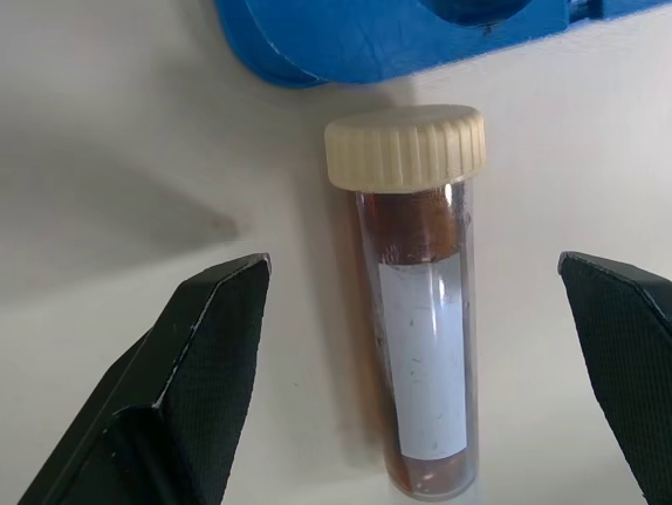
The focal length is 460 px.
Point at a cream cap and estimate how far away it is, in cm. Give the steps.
Pixel: (404, 148)
Endpoints: (326, 156), (484, 143)
Size in the image = √((484 - 326)² + (156 - 143)²) = 159 px
Physical size ≈ 3.6 cm
Depth = focal length × physical size / size in the image = 460 × 3.6 / 159 = 10.4 cm
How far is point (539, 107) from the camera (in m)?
0.139
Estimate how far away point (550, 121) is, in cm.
14.3
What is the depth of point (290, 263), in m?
0.127
